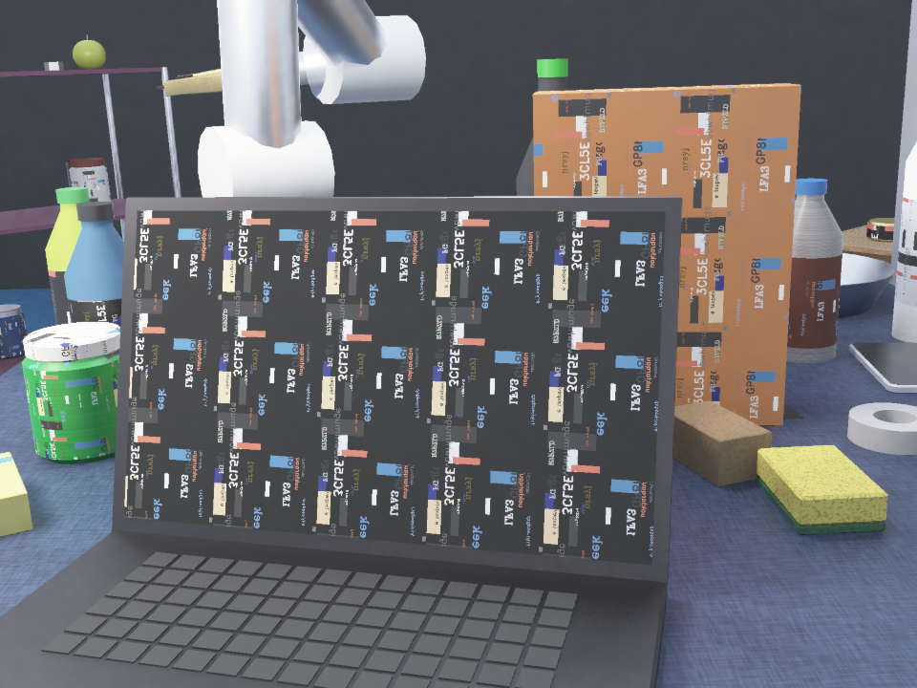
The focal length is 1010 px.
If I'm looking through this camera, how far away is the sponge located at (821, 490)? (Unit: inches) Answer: 25.5in
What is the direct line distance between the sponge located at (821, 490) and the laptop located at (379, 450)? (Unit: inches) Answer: 11.2in
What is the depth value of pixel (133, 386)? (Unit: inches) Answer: 25.9in
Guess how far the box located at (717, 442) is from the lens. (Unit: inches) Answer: 28.1in
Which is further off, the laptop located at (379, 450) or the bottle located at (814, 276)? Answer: the bottle
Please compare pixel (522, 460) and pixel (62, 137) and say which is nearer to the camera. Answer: pixel (522, 460)
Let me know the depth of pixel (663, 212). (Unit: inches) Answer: 22.6in
